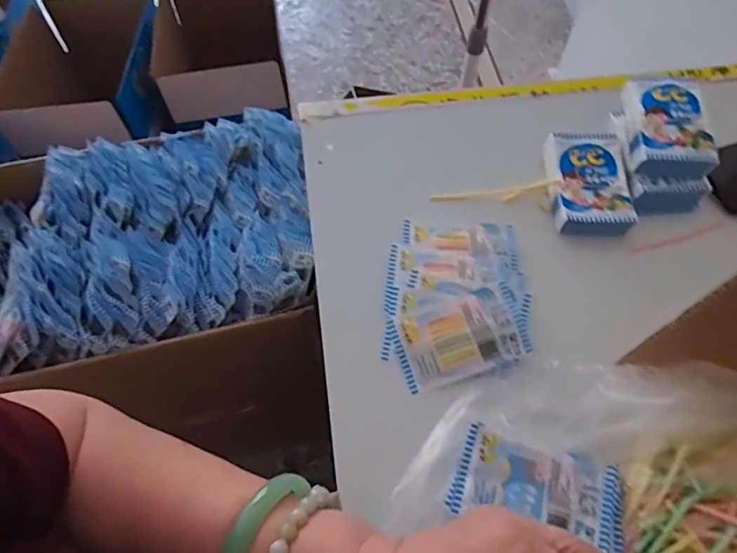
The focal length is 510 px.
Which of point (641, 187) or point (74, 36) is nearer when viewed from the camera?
point (641, 187)

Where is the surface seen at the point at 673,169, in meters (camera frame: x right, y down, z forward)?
(0.292, -0.102, 0.488)

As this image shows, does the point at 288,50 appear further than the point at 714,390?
Yes

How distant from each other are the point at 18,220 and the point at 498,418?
640mm

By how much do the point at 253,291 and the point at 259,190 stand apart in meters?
0.140

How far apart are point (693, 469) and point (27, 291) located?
620 mm

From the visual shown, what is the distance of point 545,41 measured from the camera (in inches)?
68.02

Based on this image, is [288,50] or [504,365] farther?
[288,50]

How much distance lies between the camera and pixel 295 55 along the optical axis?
63.47 inches

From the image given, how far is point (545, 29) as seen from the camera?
175.3 centimetres

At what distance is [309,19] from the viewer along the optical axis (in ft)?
5.769

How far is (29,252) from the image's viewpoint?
1.835 feet

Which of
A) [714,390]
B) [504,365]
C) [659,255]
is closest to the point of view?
[714,390]

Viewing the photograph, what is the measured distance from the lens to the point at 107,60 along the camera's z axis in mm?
1139

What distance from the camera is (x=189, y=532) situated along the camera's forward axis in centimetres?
28.0

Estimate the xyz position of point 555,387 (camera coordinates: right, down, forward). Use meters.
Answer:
(0.149, 0.088, 0.407)

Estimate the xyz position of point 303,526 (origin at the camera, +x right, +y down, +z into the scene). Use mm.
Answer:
(-35, 135, 275)

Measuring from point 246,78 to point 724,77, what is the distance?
2.273 ft

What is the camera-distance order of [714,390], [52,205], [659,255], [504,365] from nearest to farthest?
[714,390] < [504,365] < [659,255] < [52,205]

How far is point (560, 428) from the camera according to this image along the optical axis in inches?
15.30

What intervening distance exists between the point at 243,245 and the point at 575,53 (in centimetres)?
115.7

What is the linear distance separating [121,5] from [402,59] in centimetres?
88.3

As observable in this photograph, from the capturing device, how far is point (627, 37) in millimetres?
1242
